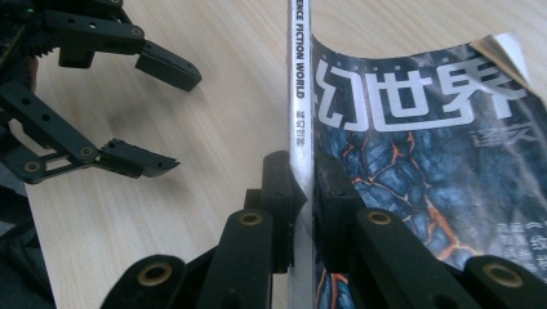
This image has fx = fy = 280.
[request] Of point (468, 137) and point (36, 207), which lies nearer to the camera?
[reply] Looks like point (468, 137).
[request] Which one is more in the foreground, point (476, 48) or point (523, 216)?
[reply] Looks like point (523, 216).
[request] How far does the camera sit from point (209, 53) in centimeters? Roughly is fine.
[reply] 22 centimeters or so.
